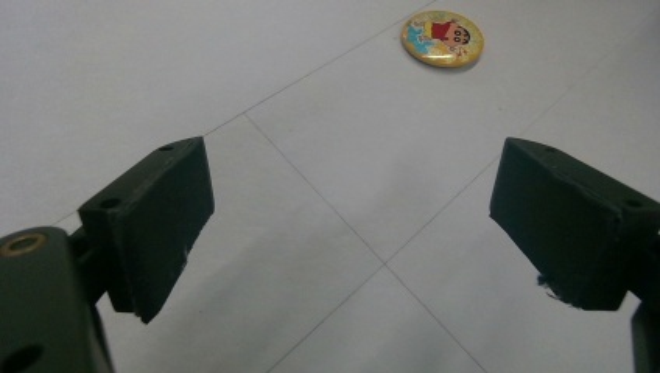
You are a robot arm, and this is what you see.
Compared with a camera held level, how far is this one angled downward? 63°
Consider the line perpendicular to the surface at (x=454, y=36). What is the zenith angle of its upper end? 2°
